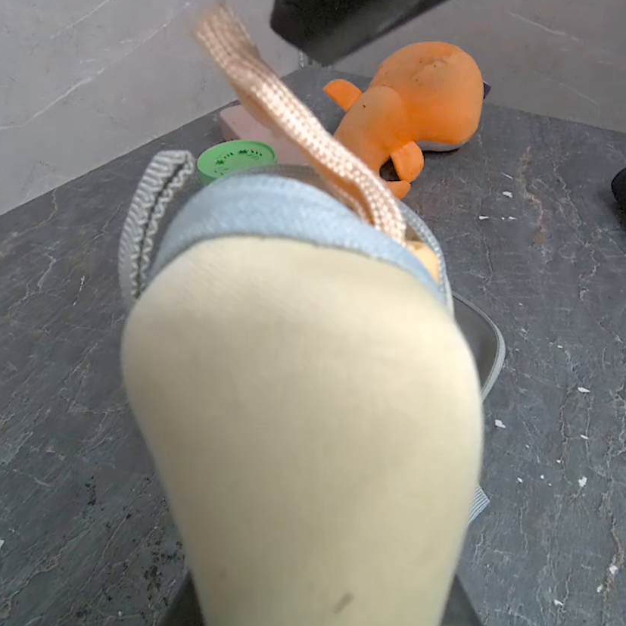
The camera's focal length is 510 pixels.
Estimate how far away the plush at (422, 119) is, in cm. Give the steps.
Actual span ≈ 10.4 cm
Edges: (379, 69), (450, 150)
Span in the image = √((450 - 379)² + (150 - 69)²) = 108 px
Depth = focal length · actual span / span in the image = 510 · 10.4 / 108 = 49.1 cm
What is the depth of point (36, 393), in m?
0.321
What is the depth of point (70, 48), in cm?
51.4
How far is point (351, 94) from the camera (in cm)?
52.5
